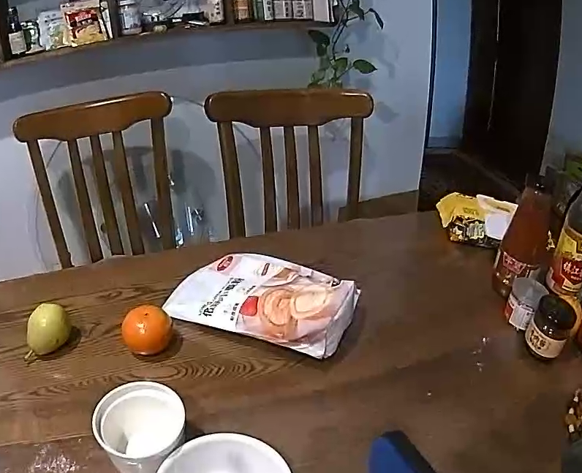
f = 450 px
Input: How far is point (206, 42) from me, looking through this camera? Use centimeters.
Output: 131
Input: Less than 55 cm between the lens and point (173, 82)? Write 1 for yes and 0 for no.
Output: 0
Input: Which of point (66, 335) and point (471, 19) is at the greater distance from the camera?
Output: point (471, 19)
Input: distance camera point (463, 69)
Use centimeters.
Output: 339
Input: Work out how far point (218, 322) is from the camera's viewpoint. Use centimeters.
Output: 53
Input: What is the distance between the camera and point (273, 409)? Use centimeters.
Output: 45
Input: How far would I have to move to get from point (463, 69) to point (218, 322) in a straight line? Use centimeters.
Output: 360
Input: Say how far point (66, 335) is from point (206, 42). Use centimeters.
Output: 110
